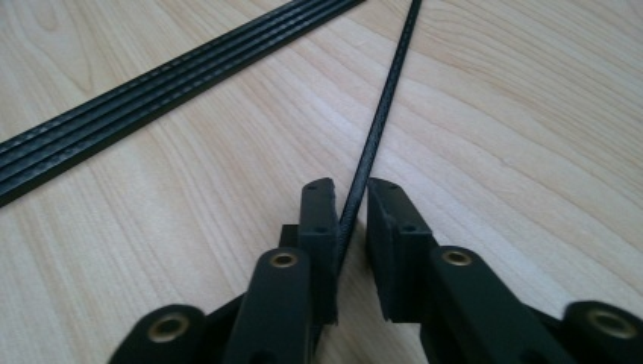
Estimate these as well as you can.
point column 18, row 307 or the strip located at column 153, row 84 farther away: strip located at column 153, row 84
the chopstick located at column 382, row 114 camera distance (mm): 132
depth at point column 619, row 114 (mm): 131
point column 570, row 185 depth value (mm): 118
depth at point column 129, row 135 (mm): 131
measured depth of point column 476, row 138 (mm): 127
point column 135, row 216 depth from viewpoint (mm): 116
